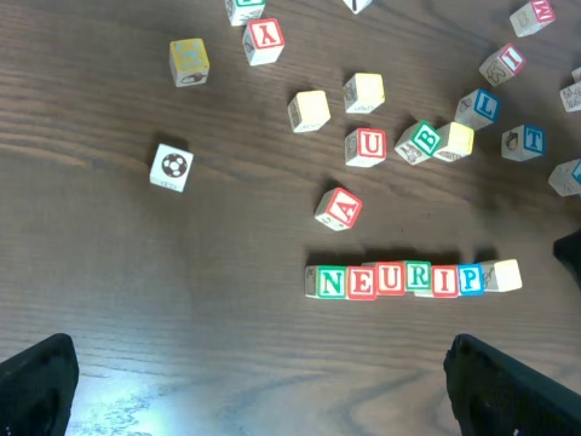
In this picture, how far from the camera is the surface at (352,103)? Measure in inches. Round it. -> Approx. 16in
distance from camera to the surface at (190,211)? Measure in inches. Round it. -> Approx. 14in
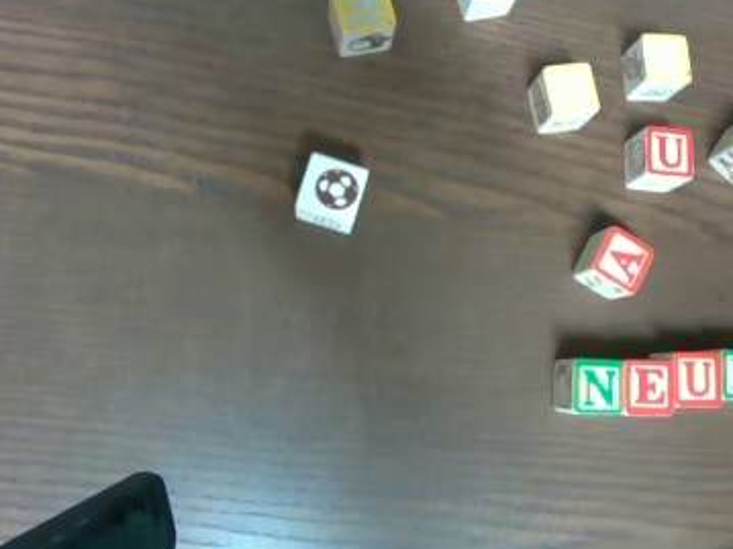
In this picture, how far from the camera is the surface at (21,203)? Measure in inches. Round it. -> Approx. 14in
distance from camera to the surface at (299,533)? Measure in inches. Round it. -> Approx. 14in
